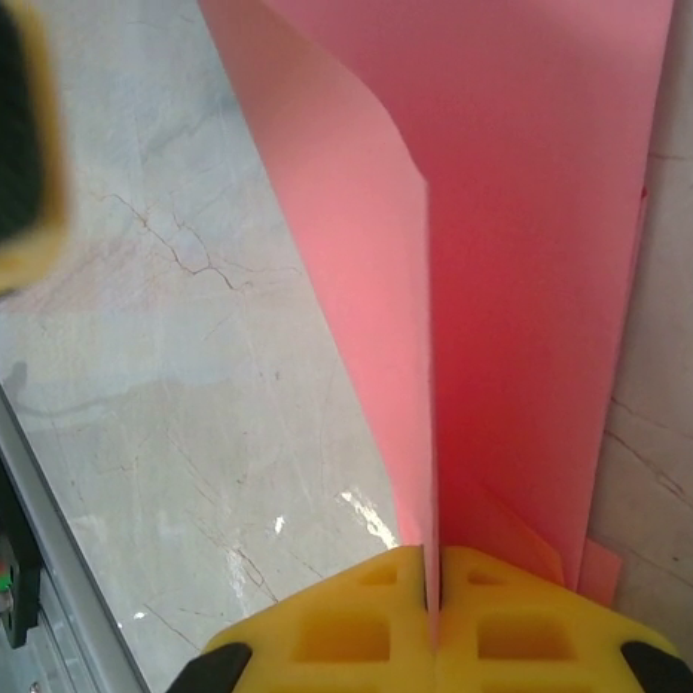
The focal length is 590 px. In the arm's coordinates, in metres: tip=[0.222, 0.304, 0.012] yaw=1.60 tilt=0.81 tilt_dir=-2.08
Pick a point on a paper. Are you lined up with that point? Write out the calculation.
Paper: pixel (487, 290)
Where the gripper would land if lowered straight down: (454, 569)
Error right in the picture ≈ 0.010 m
Error up in the picture ≈ 0.045 m
Picture right, in the arm's axes = (cos(yaw), sin(yaw)) = (cos(1.60), sin(1.60)) = (-0.029, 1.000)
Picture up, in the arm's axes = (-sin(yaw), cos(yaw)) = (-1.000, -0.029)
Move = error right × picture right + error up × picture up = 0.010 × (-0.029, 1.000) + 0.045 × (-1.000, -0.029) = (-0.045, 0.009) m
Target = tip + move = (0.222, 0.304) + (-0.045, 0.009) = (0.177, 0.313) m
Distance to move = √((-0.045)² + 0.009²) = 0.046 m
Lined up (within 0.02 m)? 0.046 ≥ 0.02, so no
